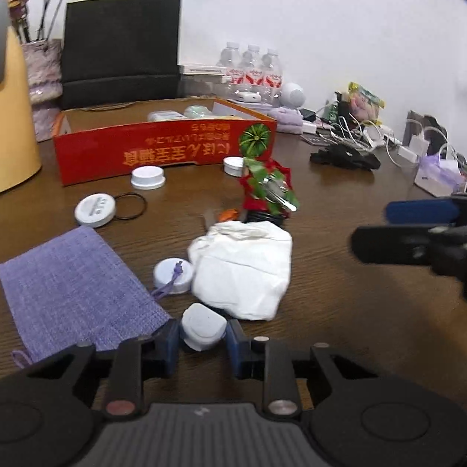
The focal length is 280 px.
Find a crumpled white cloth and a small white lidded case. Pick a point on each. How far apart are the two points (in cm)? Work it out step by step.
Crumpled white cloth: at (239, 268), depth ≈ 19.3 cm
Small white lidded case: at (202, 324), depth ≈ 15.1 cm
Offset across the image ≈ 3.9 cm
Depth offset = 19.3 − 15.1 = 4.2 cm
Straight-line distance = √(offset across the image² + depth offset²) = √(3.9² + 4.2²) = 5.7 cm
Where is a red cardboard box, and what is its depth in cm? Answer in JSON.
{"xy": [165, 149], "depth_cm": 33.8}
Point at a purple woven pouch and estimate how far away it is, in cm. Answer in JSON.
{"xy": [72, 287], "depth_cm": 18.4}
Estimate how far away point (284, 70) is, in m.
0.650
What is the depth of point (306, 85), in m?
0.696
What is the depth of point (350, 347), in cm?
16.8
